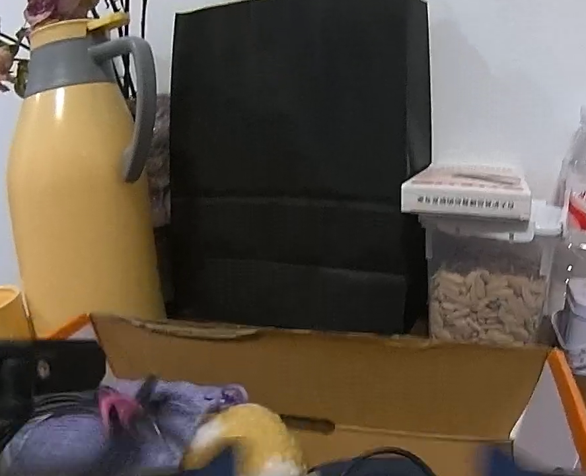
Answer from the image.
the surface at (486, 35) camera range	17 inches
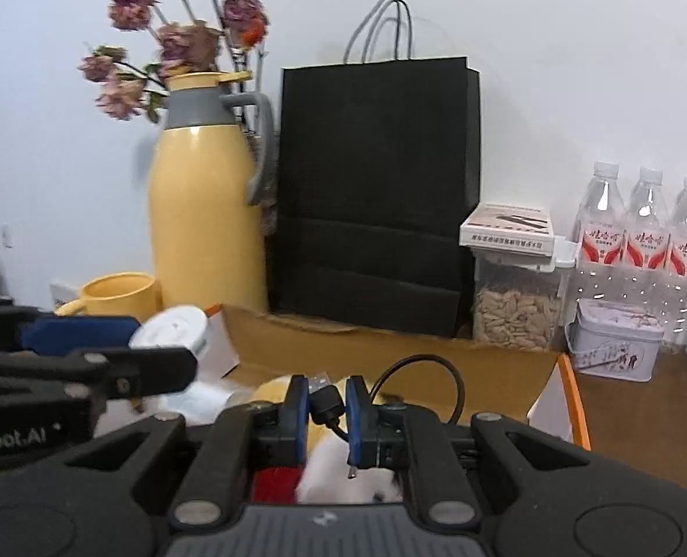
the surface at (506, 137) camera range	20 inches
